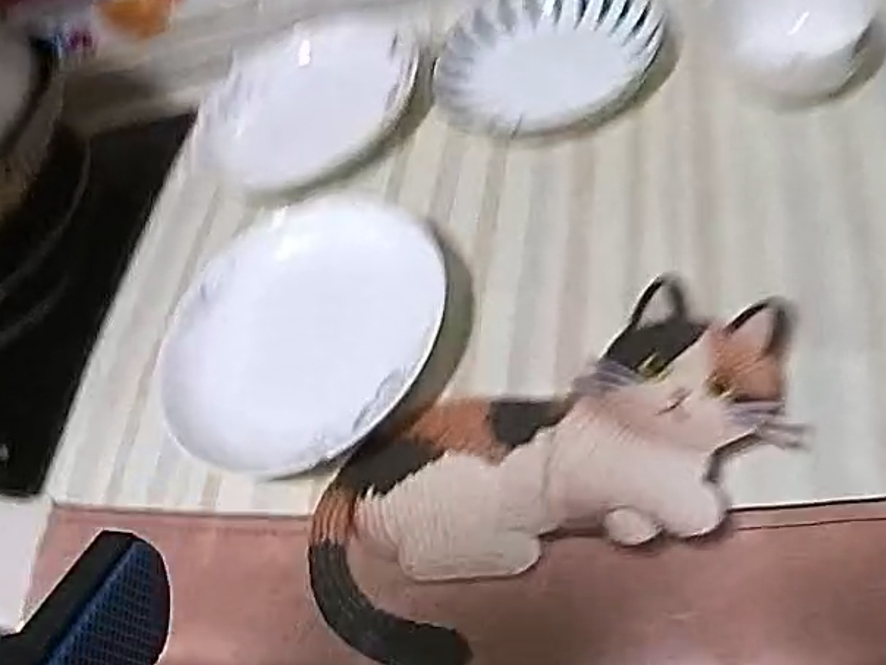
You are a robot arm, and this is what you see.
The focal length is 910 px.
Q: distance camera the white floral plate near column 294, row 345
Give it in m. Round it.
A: About 0.60 m
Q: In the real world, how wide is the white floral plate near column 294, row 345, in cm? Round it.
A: About 22 cm
